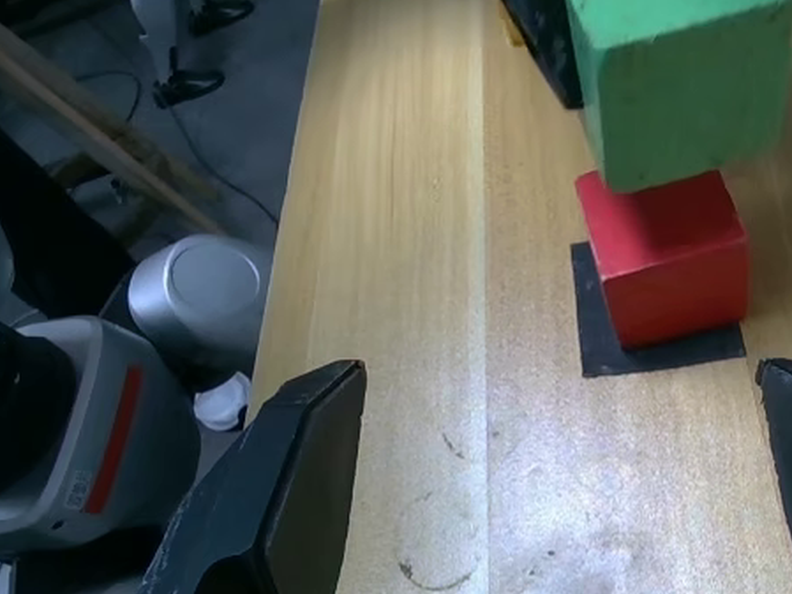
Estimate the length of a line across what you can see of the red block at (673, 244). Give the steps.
Physical span: about 4.0 cm
Edge pixels: (595, 264), (744, 228)
Span in pixels = sqrt((744 - 595)^2 + (264 - 228)^2) = 153 px
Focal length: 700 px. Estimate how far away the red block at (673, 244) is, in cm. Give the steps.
Distance = focal length * physical span / span in pixels = 700 * 4.0 / 153 = 18.3 cm
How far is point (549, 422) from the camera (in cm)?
21.6
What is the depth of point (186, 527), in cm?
8.2
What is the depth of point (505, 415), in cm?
22.2
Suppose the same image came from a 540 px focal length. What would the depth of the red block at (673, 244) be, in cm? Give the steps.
Distance = focal length * physical span / span in pixels = 540 * 4.0 / 153 = 14.1 cm
